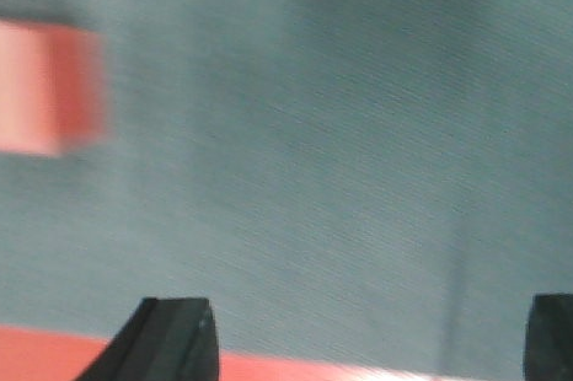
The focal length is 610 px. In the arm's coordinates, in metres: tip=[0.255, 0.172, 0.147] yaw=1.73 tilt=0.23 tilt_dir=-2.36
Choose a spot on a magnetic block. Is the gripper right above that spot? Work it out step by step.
Magnetic block: pixel (36, 105)
Going straight down, the gripper lands at: (391, 219)
Error right in the image ≈ -0.112 m
Error up in the image ≈ 0.034 m
Image right, in the arm's axes = (cos(yaw), sin(yaw)) = (cos(1.73), sin(1.73)) = (-0.159, 0.987)
Image up, in the arm's axes = (-sin(yaw), cos(yaw)) = (-0.987, -0.159)
Move = error right * image right + error up * image up = -0.112 * (-0.159, 0.987) + 0.034 * (-0.987, -0.159) = (-0.016, -0.116) m
Target = tip + move = (0.255, 0.172) + (-0.016, -0.116) = (0.239, 0.056) m
Distance to move = sqrt((-0.016)^2 + (-0.116)^2) = 0.117 m
Lined up (within 0.02 m)? 0.117 >= 0.02, so no
